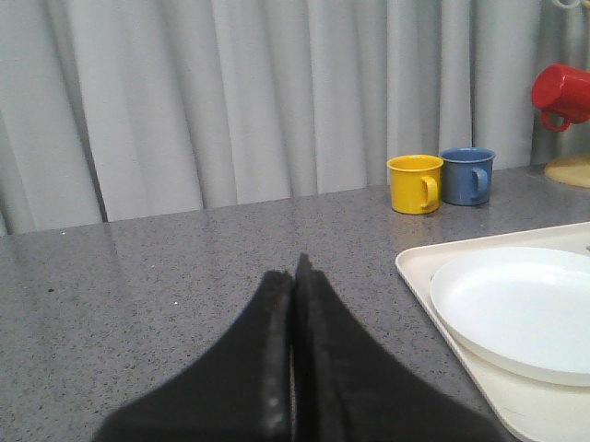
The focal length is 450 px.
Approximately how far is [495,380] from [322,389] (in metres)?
0.317

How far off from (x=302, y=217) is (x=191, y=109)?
24.7 cm

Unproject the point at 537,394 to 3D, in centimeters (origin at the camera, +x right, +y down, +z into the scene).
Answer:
(17.0, 13.6, 31.9)

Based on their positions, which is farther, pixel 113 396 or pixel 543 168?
pixel 543 168

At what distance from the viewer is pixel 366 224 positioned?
0.636m

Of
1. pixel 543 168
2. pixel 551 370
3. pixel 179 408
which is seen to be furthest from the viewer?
pixel 543 168

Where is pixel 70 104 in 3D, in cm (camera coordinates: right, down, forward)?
(-34.2, -14.6, 69.3)

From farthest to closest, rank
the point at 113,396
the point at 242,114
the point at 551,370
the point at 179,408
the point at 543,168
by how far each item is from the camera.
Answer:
the point at 543,168 → the point at 242,114 → the point at 113,396 → the point at 551,370 → the point at 179,408

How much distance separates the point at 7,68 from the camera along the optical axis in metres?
0.645

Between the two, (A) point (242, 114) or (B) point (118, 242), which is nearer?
(B) point (118, 242)

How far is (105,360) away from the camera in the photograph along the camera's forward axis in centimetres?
40.6

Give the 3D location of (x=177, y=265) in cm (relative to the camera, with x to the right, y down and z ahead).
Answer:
(-14.8, 8.2, 56.7)

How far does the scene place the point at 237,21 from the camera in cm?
66.8

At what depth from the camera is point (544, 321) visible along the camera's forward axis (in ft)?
1.288

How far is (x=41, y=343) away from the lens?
438 mm

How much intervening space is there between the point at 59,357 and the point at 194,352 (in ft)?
0.412

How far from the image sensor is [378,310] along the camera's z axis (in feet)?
1.428

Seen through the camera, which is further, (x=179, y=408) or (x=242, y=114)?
(x=242, y=114)

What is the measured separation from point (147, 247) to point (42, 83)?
0.938 ft

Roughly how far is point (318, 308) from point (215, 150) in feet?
2.186

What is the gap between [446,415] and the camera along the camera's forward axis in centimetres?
6.1

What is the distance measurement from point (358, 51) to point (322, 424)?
70.6cm

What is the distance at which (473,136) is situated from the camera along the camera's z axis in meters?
0.797
